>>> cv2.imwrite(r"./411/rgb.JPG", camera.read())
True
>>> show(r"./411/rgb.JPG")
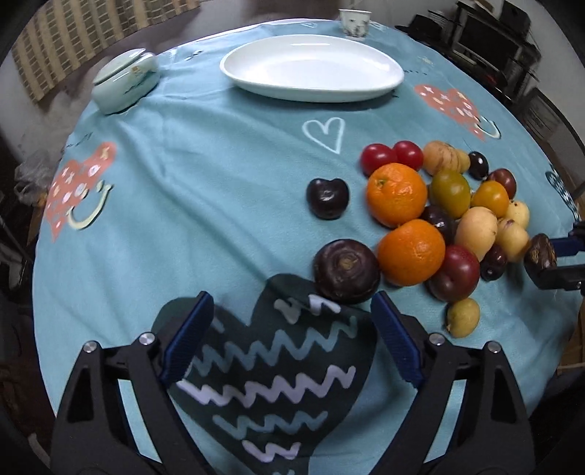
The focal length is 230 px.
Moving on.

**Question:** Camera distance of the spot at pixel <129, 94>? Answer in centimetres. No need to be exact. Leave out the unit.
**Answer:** 24

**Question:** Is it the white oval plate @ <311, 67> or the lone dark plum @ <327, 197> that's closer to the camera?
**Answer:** lone dark plum

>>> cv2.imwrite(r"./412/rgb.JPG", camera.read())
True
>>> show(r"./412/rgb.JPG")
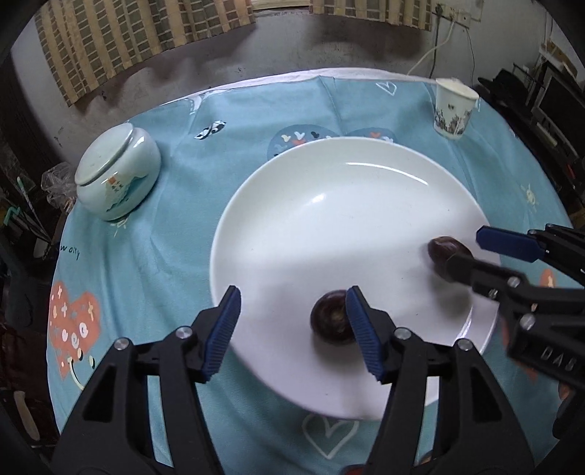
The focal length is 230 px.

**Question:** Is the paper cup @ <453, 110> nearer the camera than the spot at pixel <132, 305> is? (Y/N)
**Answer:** N

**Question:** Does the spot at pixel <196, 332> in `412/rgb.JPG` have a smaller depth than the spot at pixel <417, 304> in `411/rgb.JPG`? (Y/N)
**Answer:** Y

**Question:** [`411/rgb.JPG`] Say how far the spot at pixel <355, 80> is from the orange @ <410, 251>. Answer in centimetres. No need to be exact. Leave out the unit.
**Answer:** 26

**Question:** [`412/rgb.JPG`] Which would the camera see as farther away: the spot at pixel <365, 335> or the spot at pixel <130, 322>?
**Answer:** spot at pixel <130, 322>

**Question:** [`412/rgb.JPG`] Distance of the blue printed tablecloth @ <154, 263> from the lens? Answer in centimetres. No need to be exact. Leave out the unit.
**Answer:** 20

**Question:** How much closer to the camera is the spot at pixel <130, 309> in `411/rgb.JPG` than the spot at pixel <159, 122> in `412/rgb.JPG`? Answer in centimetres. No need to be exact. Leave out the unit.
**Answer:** 21

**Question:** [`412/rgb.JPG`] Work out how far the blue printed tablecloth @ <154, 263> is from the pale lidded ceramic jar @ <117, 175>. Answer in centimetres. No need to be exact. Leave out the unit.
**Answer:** 11

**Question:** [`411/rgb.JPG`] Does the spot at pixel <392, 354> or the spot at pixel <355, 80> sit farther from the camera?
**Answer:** spot at pixel <355, 80>

